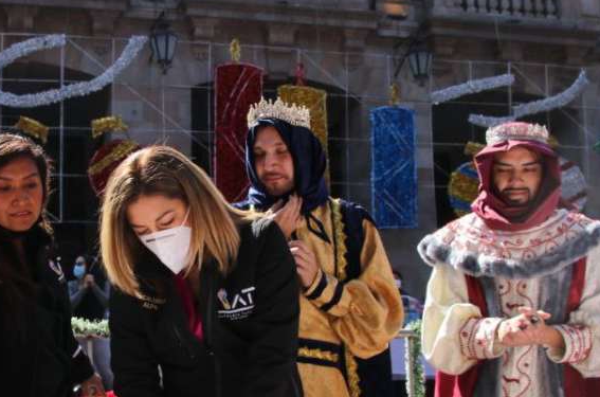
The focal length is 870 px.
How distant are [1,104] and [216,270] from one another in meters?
9.97

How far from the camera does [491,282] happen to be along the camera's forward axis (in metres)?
3.29

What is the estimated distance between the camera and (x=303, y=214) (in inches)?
126

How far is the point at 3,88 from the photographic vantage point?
514 inches

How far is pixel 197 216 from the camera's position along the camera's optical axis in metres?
2.30

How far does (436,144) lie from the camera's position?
582 inches

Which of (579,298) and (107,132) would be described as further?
(107,132)

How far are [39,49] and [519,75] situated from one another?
7.70 meters

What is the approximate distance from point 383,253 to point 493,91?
39.6 feet

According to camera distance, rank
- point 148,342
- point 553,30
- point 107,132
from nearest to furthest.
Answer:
point 148,342 → point 107,132 → point 553,30

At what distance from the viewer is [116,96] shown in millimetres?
12327

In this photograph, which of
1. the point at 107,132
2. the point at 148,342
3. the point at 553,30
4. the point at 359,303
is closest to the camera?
the point at 148,342

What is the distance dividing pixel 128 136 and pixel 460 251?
948 centimetres

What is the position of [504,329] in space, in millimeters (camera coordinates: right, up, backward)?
(672, -438, -2971)

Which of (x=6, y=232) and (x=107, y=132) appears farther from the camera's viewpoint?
(x=107, y=132)

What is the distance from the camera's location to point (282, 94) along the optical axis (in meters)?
12.1

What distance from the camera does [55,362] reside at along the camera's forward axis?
8.96 feet

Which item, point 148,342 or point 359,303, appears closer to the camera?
point 148,342

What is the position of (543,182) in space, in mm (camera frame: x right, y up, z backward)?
(891, 57, -3341)

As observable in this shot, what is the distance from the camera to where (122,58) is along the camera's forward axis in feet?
39.4

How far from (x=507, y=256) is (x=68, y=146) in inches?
467

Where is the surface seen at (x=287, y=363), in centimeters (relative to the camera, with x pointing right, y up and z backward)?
(-4, -44, -228)

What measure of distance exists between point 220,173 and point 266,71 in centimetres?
204
